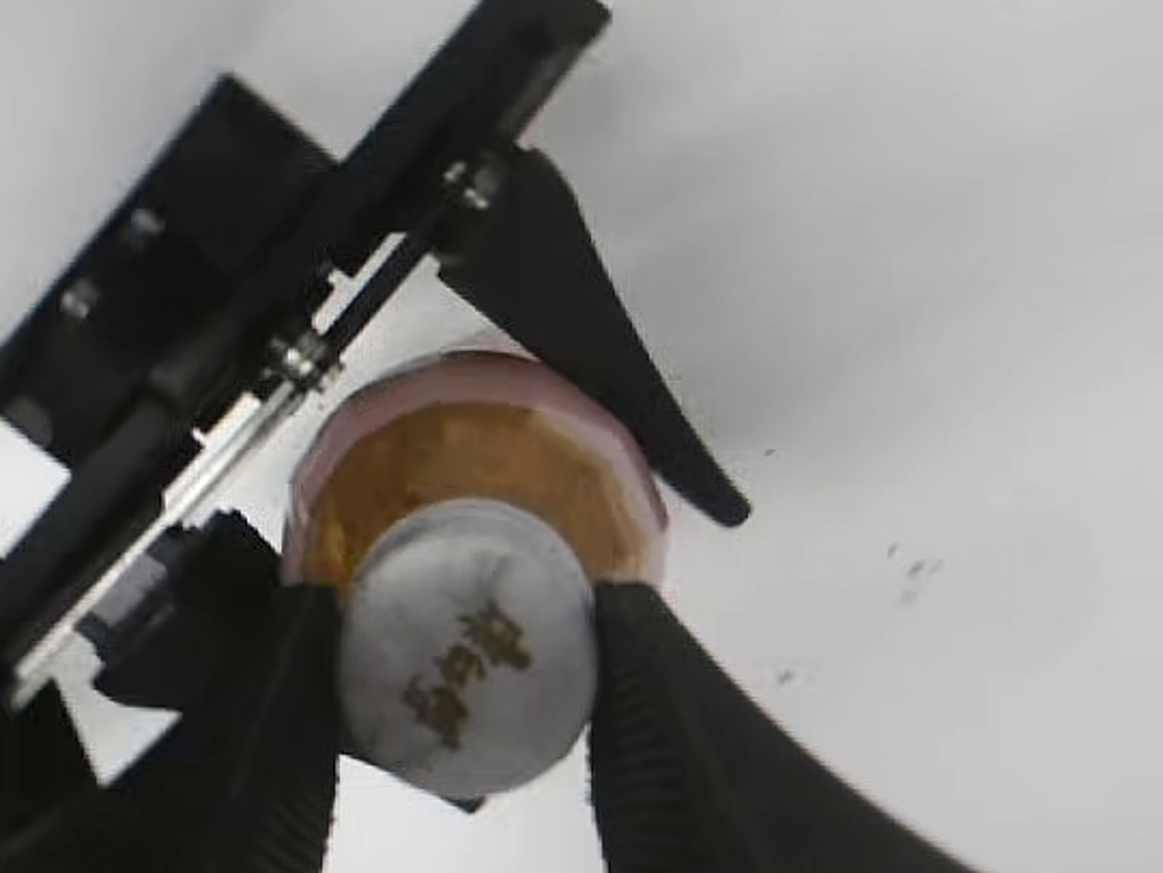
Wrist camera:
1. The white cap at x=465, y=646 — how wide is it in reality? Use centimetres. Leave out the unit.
2.6
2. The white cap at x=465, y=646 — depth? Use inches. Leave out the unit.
4.1
